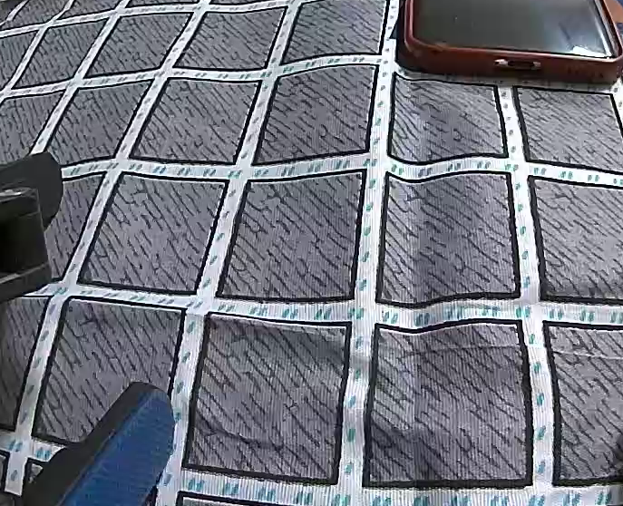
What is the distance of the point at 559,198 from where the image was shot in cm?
13.2

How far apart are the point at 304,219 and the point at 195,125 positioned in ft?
0.164

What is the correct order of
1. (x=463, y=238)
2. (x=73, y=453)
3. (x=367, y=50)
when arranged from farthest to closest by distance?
(x=367, y=50) > (x=463, y=238) > (x=73, y=453)

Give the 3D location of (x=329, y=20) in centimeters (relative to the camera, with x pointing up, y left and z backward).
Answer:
(7.9, -0.5, -18.2)

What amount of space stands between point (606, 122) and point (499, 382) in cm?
8.6

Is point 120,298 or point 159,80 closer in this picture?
point 120,298

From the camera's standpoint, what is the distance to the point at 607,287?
11.7 cm

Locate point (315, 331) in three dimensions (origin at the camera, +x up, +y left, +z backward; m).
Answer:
(-0.017, -0.001, -0.123)

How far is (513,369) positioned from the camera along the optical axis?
0.112m

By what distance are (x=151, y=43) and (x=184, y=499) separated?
0.156 meters

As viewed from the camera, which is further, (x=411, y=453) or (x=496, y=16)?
(x=496, y=16)

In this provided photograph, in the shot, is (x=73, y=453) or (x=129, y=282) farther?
(x=129, y=282)

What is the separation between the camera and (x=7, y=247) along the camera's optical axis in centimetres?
10.2

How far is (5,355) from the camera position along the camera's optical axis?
128 millimetres

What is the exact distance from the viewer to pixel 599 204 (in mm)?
129

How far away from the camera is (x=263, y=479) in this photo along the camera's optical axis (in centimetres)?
10.8

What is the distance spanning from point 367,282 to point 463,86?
0.230ft

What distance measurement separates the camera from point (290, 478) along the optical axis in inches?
4.22

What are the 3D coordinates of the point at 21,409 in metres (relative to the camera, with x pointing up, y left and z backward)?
(-0.038, 0.071, -0.120)

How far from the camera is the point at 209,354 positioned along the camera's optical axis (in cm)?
12.3

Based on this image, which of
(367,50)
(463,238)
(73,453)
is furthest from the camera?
(367,50)

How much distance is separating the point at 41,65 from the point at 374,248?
157 mm

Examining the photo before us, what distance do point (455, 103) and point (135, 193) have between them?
0.094 meters
